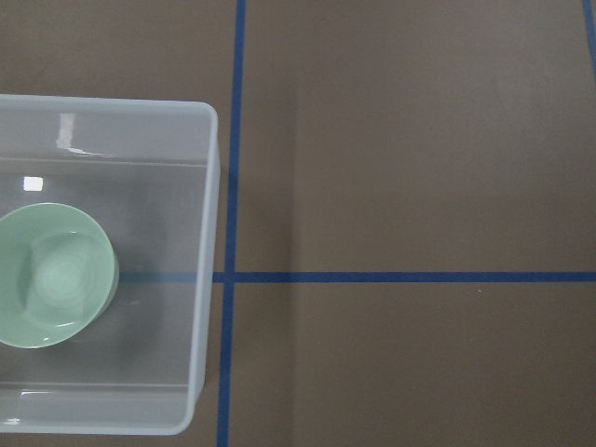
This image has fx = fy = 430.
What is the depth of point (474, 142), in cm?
45.1
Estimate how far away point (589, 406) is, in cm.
40.4
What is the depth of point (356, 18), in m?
0.472
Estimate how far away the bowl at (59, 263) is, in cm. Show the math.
Physical span ≈ 11.8 cm
Edge pixels: (59, 204), (59, 342)
Span in pixels = 342 - 204 = 138 px
Distance from the camera = focal length · physical span / span in pixels = 430 · 11.8 / 138 = 36.8 cm
